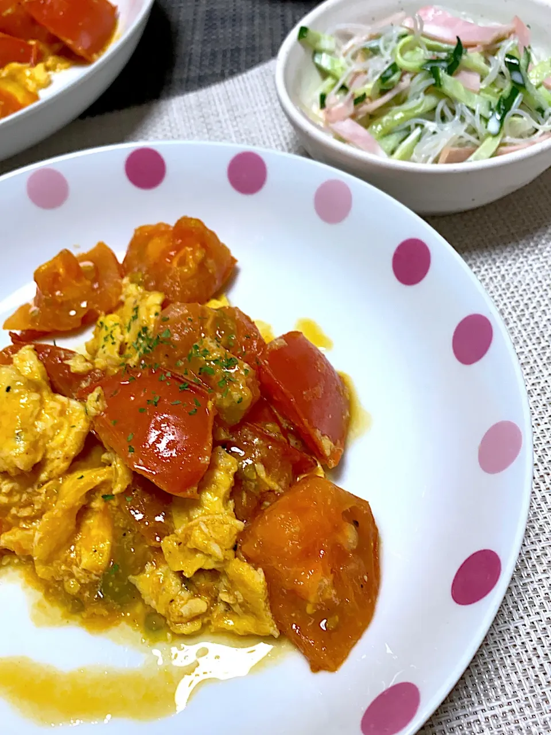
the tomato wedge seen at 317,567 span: 0.049 m
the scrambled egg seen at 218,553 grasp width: 0.028 m
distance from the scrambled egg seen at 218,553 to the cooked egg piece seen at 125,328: 0.081 m
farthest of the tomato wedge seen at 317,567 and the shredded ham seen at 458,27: the shredded ham
